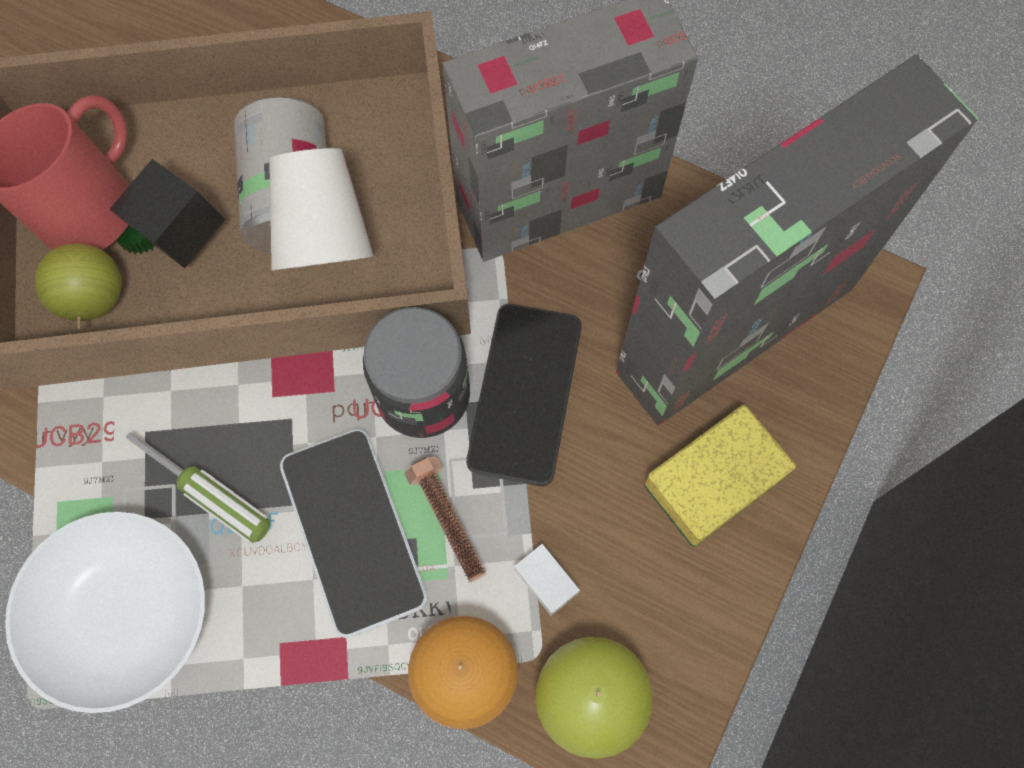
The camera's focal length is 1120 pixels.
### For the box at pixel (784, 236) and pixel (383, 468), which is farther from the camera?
Pixel (383, 468)

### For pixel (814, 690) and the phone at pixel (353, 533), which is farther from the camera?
Pixel (814, 690)

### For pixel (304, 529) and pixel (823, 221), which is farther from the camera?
Pixel (304, 529)

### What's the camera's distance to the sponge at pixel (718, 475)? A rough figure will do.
Around 845 mm

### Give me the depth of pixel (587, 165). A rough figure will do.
Around 847 mm

